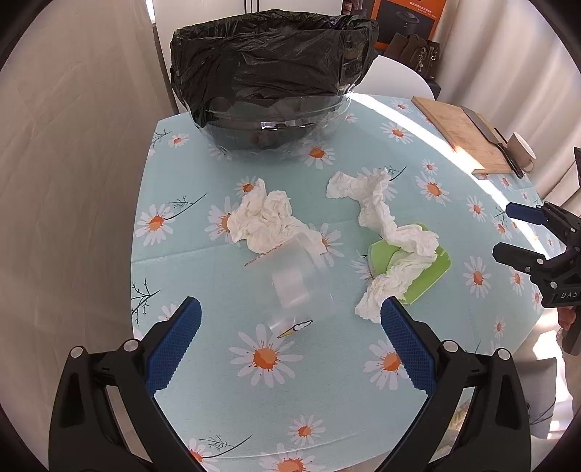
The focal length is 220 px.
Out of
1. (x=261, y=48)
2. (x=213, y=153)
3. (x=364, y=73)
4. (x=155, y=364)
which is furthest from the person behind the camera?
(x=213, y=153)

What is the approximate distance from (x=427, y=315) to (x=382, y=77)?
56.7 centimetres

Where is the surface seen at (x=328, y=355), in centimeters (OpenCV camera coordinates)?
(3.8, 11.8, 19.6)

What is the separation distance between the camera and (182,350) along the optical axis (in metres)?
0.083

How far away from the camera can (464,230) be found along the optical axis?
0.877 ft

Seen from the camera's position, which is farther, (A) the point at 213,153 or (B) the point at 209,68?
(A) the point at 213,153

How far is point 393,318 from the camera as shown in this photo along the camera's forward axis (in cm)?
9.3

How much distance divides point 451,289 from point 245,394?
27.1 centimetres

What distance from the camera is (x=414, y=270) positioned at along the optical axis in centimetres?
20.9

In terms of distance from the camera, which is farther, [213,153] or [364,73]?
[213,153]

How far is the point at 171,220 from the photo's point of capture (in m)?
0.256

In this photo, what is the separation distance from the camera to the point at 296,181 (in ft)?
0.943

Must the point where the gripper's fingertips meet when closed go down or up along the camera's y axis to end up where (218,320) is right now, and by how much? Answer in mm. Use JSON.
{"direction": "down", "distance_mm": 50}

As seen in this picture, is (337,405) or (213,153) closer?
(337,405)

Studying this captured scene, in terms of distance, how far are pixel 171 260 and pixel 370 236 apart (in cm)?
23.6

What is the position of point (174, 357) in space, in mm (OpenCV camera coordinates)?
(-48, 50, 74)

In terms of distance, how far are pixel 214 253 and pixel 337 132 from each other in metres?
0.272

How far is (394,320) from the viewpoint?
0.091m

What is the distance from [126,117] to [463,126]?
38.79 inches

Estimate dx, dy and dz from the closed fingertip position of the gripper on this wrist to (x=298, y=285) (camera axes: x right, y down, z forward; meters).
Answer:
(0.009, 0.016, 0.097)

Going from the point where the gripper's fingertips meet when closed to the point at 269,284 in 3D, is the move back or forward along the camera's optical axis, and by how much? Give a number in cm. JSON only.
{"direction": "forward", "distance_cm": 9.6}

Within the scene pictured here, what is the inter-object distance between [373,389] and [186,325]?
0.199 meters

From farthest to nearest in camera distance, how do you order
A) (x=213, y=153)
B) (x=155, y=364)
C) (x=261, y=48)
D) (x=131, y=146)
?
(x=131, y=146) > (x=213, y=153) > (x=261, y=48) > (x=155, y=364)

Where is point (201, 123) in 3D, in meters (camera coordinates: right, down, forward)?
(-0.108, -0.137, 0.232)

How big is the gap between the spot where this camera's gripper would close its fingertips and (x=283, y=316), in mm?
94

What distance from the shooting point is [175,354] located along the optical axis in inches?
3.01

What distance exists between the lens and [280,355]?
195 mm
